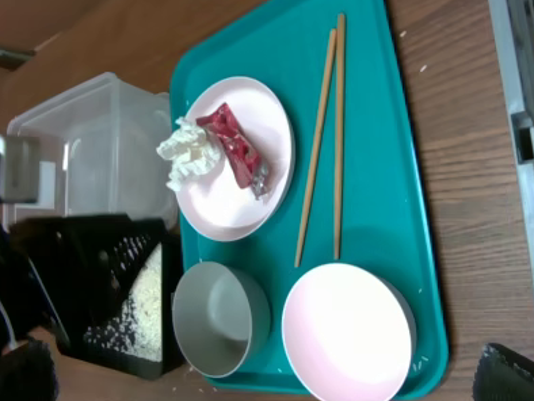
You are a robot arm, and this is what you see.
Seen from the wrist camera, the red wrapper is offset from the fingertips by 53mm to the left.
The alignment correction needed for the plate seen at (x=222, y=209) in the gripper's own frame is 50mm to the left and 148mm down.
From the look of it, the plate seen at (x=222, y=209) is 517mm from the camera.
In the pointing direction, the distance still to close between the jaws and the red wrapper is 430mm.
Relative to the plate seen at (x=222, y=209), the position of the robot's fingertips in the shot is lower.
